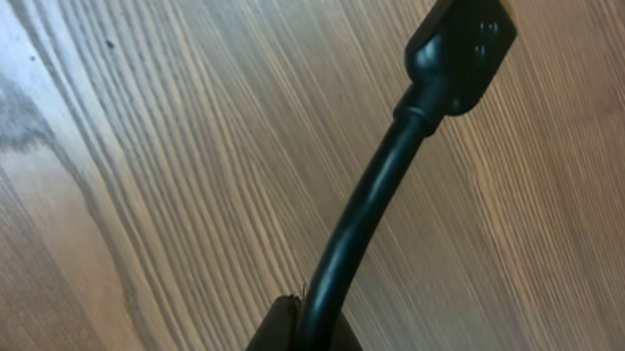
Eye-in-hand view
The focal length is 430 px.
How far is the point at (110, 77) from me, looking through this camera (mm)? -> 262 mm, roughly.
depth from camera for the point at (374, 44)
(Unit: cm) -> Roughly 25.6 cm.
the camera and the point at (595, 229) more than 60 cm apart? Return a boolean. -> false
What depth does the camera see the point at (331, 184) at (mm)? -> Estimated at 273 mm.
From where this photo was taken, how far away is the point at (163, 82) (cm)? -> Roughly 26.2 cm.
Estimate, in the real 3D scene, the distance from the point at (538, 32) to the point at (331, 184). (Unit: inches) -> About 6.1 in apart.
